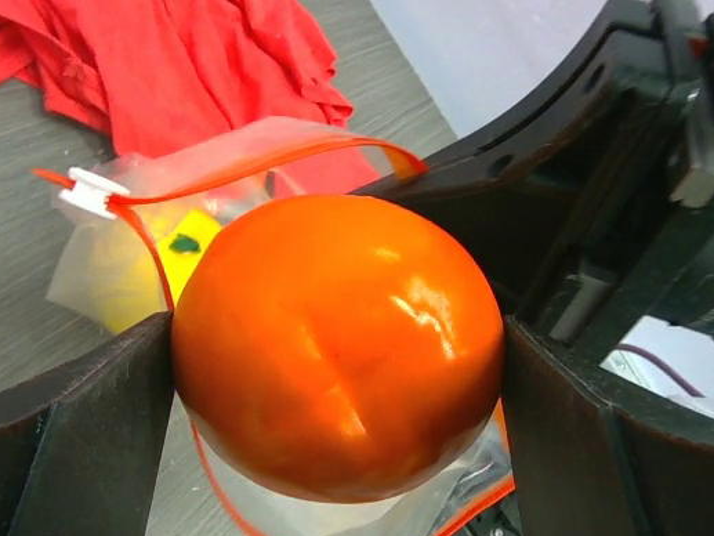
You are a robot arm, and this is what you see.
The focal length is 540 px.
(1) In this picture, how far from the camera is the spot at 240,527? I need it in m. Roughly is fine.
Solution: 0.33
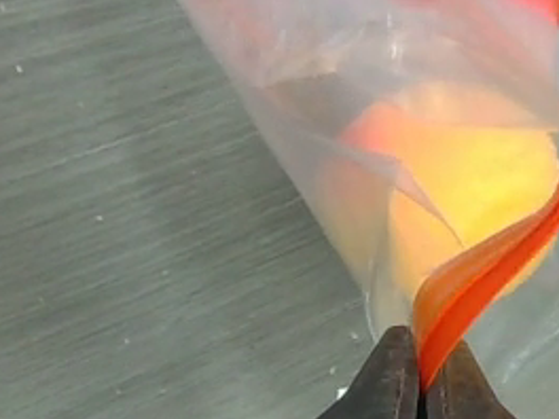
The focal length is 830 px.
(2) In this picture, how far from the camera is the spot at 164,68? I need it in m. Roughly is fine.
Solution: 0.39
